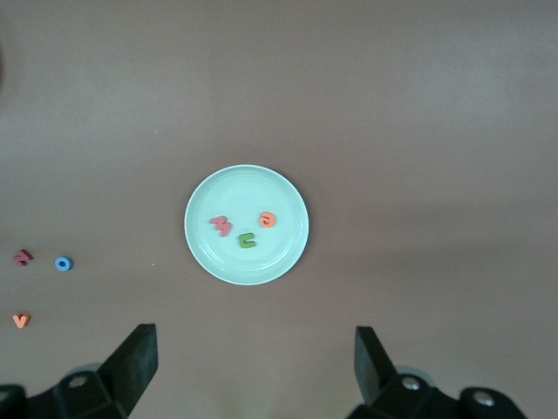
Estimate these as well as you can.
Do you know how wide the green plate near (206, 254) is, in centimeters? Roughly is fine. 20
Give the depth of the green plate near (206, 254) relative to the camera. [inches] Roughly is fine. 22
